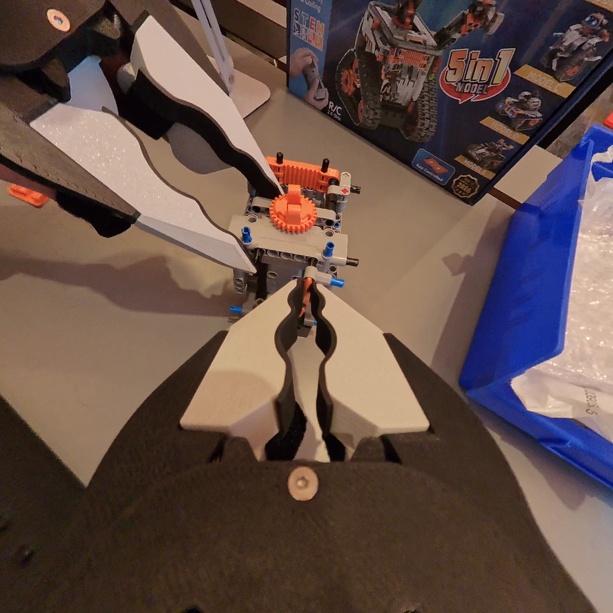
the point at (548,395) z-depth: 16cm
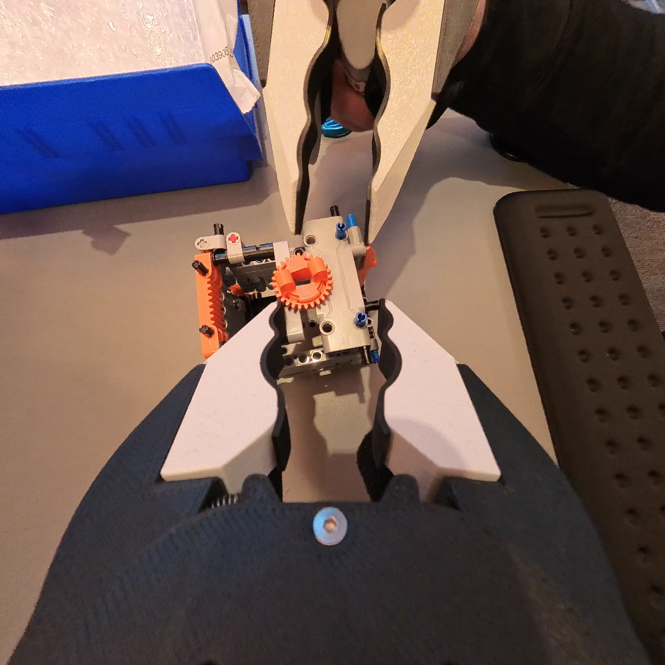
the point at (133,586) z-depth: 4cm
